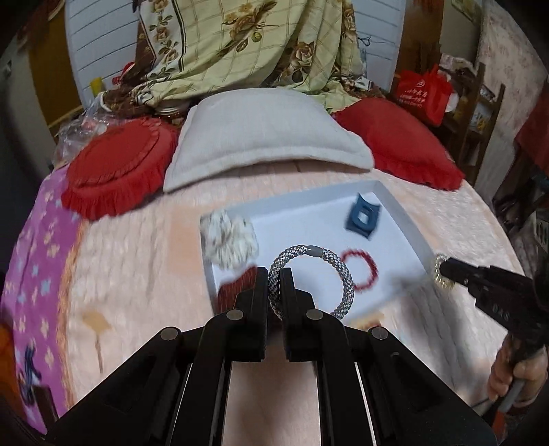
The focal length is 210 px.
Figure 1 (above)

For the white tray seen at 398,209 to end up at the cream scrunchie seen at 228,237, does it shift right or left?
left
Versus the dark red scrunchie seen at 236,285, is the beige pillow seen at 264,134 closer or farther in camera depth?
farther
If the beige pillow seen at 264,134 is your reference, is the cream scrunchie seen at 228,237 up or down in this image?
down
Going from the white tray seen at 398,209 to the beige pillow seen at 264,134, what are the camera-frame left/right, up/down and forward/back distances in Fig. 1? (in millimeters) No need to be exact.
248 mm left, 137 mm up and 21 mm forward
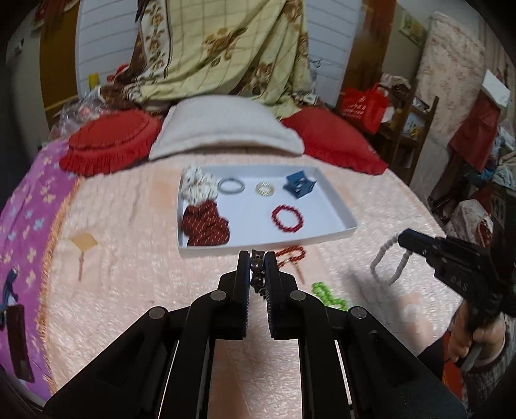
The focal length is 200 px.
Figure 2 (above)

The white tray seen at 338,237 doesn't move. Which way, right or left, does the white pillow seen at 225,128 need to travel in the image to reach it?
right
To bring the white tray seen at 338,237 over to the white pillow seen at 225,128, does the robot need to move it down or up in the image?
up
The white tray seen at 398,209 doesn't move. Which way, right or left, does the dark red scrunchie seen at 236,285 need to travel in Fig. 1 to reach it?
right
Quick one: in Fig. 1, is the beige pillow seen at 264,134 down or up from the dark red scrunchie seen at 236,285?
up
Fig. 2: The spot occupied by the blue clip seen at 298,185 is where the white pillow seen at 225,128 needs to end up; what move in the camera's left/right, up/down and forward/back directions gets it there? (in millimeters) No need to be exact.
175 mm right, 156 mm down and 47 mm back
